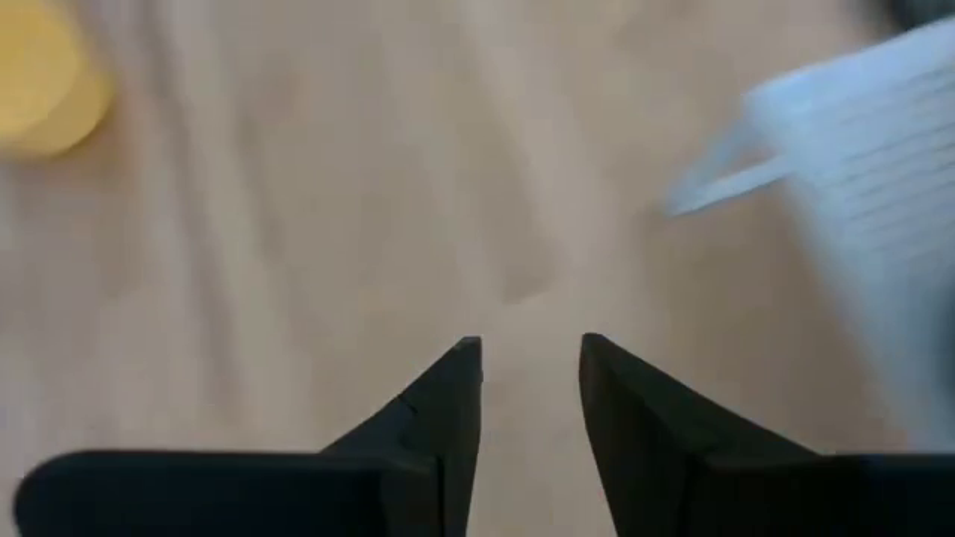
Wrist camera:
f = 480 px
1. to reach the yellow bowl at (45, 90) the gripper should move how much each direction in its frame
You'd move 0.329 m left, 0.057 m up and 0.278 m forward.
